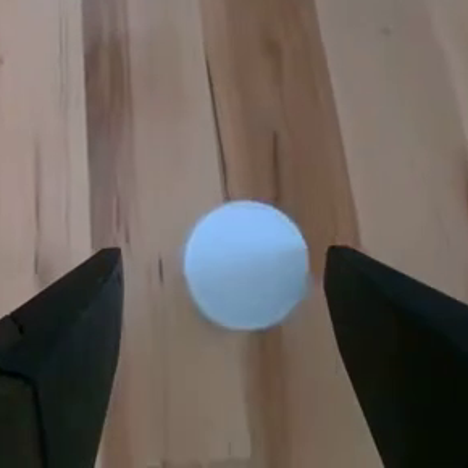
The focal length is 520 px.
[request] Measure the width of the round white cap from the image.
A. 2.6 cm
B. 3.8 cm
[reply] A
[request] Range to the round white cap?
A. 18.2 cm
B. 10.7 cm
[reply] B
